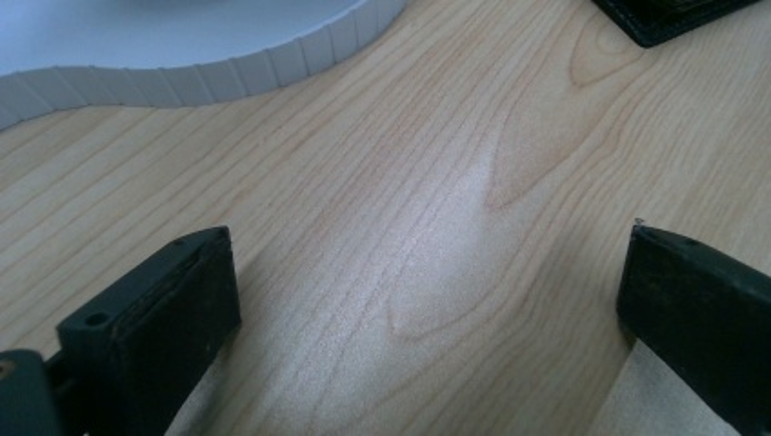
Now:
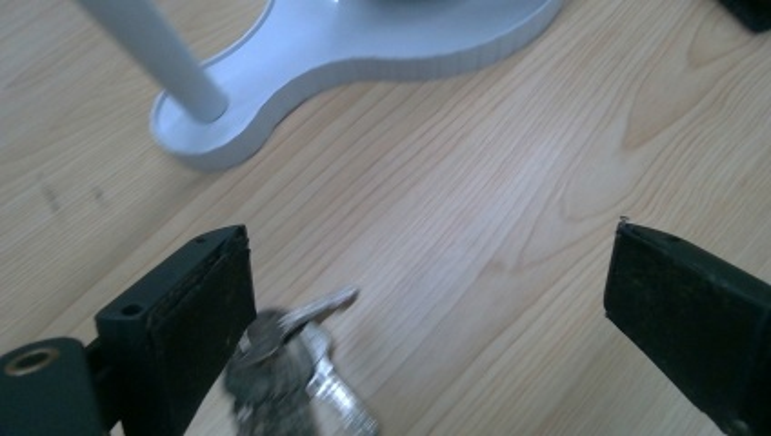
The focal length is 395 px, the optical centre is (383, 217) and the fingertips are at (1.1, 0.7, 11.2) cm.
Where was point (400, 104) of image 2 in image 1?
[159, 136]
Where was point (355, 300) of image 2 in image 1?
out of view
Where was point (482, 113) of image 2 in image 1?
[280, 153]
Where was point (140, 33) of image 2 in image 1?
out of view
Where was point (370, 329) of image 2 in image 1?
out of view
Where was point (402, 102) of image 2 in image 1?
[161, 134]
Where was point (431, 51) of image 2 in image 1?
[190, 60]
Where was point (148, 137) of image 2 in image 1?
out of view
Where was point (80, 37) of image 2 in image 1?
out of view
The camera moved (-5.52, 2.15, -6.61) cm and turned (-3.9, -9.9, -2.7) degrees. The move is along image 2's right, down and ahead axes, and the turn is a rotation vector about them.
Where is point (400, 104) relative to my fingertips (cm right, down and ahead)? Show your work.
In image 1: (159, 136)
Lens distortion: small
With the camera's turn undone = (159, 136) rotated by (3.9, 9.9, 2.7) degrees = (243, 106)
Shift in x = 243 - 400 = -157 px
Pixels from centre = 243 - 383 = -140 px
Depth = (focal length · move right - pixels from centre · move ahead) / shift = (395 · (-5.52) - (-140) · (-6.61)) / (-157) = (-2180.4 - 925.4) / (-157) = -3105.8 / (-157) = 19.8 cm
Right of the camera = (x - centre x) · depth / focal length = (400 - 383) · 19.8 / 395 = 0.9 cm
Down from the camera = (y - centre y) · depth / focal length = (104 - 217) · 19.8 / 395 = -5.7 cm
From the fingertips = (right, down, depth) - fingertips = (0.9, -5.7, 19.8) - (1.1, 0.7, 11.2) = (-0.2, -6.4, 8.6) cm
Would the fingertips close on that exact spot? no
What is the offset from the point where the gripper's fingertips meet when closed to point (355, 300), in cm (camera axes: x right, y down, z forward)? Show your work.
In image 1: out of view, so can't triangulate
Depth ≈ 15.6 cm
Right of the camera = (x - centre x) · depth / focal length = (355 - 383) · 15.6 / 395 = -1.1 cm
Down from the camera = (y - centre y) · depth / focal length = (300 - 217) · 15.6 / 395 = 3.3 cm
From the fingertips = (right, down, depth) - fingertips = (-1.1, 3.3, 15.6) - (1.1, 0.7, 11.2) = (-2.2, 2.6, 4.4) cm
Would the fingertips close on that exact spot? no
